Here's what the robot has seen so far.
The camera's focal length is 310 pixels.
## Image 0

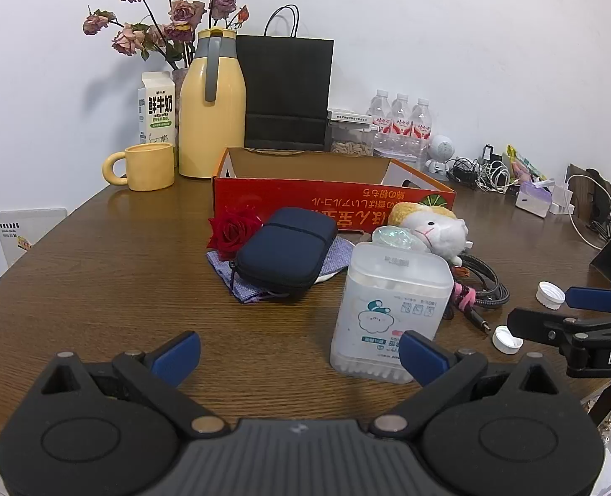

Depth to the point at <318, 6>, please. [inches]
about 25.7 inches

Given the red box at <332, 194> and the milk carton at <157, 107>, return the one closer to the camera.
the red box

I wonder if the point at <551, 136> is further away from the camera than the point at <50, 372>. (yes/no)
yes

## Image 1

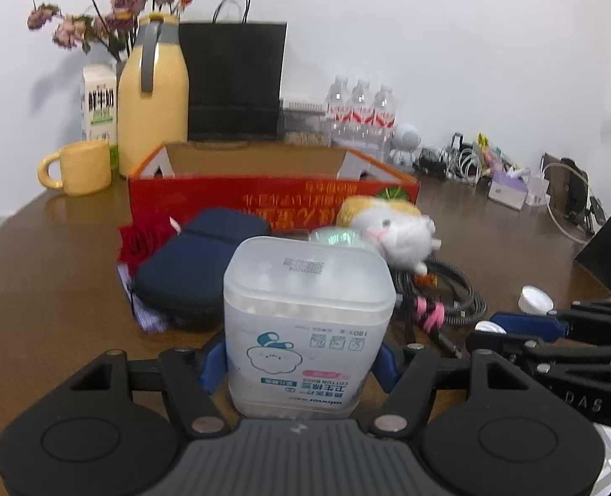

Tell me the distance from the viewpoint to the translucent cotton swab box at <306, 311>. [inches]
about 3.9 inches

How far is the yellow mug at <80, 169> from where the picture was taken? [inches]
about 15.5 inches

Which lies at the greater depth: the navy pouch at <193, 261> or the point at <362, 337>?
the navy pouch at <193, 261>

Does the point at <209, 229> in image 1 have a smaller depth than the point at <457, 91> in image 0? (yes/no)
yes

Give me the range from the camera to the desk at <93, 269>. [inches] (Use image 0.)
about 10.8 inches

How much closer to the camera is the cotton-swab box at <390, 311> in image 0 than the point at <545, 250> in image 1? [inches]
10.2 inches

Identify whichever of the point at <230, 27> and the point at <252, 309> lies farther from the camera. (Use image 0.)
the point at <230, 27>

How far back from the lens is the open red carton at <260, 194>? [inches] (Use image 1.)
about 12.1 inches

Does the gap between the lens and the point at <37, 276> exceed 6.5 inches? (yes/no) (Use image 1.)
yes

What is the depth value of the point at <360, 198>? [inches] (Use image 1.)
about 12.2 inches

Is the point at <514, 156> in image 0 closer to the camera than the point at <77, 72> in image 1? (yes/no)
no

